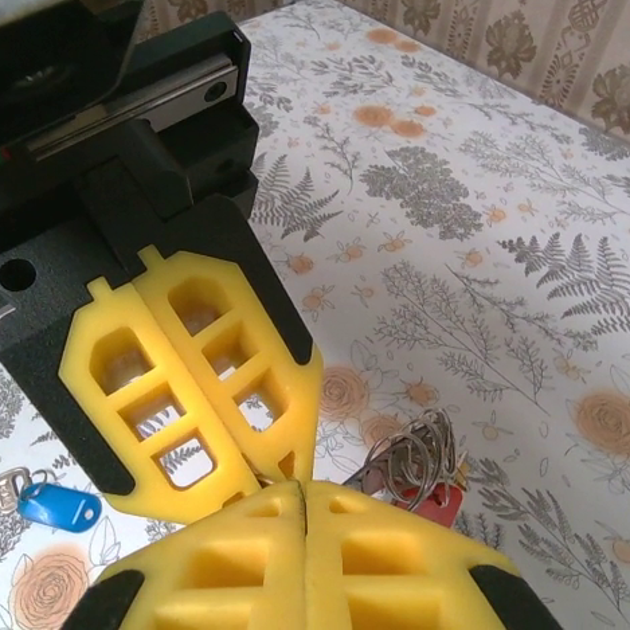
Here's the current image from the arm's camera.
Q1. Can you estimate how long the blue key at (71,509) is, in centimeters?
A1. Around 4.8 centimeters

